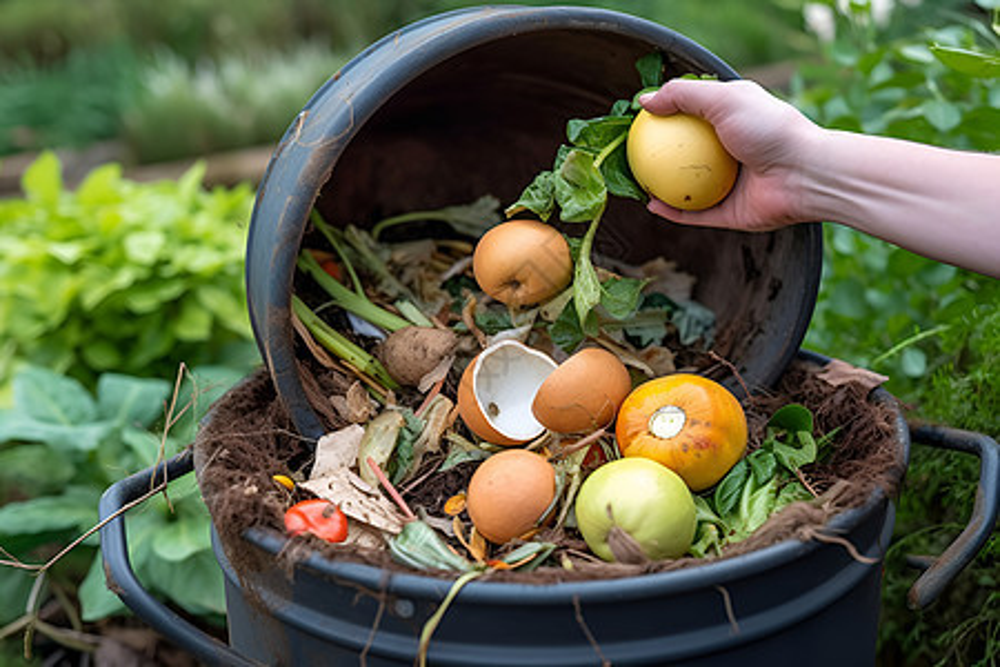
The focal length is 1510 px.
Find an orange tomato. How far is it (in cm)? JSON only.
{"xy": [685, 427], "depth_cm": 82.1}
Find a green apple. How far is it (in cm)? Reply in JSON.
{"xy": [636, 510], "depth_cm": 76.7}
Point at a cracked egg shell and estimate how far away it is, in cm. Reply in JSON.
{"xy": [503, 392], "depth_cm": 90.4}
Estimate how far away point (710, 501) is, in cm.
84.7
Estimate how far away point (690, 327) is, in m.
0.990
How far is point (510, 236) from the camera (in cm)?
87.4
